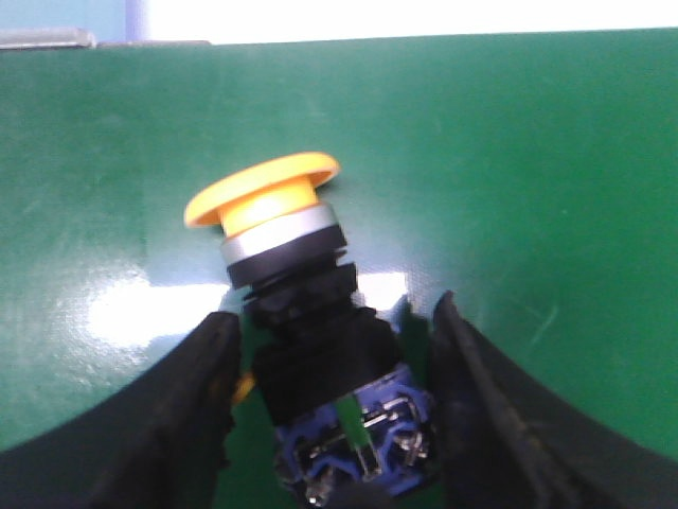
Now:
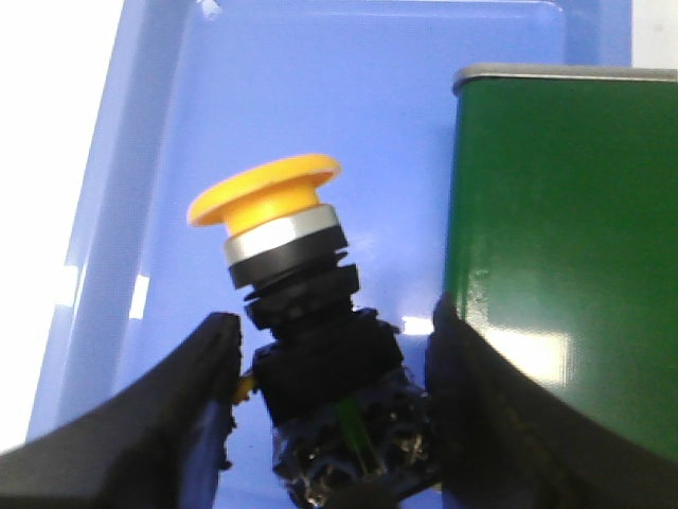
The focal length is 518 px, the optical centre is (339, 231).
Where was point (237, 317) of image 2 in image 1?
on the gripper
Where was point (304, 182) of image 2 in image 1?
moved
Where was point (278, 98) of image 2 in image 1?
out of view
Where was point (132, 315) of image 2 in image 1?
out of view
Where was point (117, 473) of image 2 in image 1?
on the gripper
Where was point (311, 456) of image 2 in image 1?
moved
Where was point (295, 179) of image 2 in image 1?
moved
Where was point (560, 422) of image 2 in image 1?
on the gripper
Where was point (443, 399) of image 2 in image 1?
on the gripper
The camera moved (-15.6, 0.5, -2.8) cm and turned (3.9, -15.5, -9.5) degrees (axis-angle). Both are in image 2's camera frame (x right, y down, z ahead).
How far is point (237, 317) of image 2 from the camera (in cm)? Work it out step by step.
Same point in image 1: it moves with the camera, so can't triangulate
Estimated depth ≈ 11.8 cm
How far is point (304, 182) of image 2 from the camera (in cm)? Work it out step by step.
Same point in image 1: it moved, so can't triangulate
Estimated depth ≈ 12.0 cm
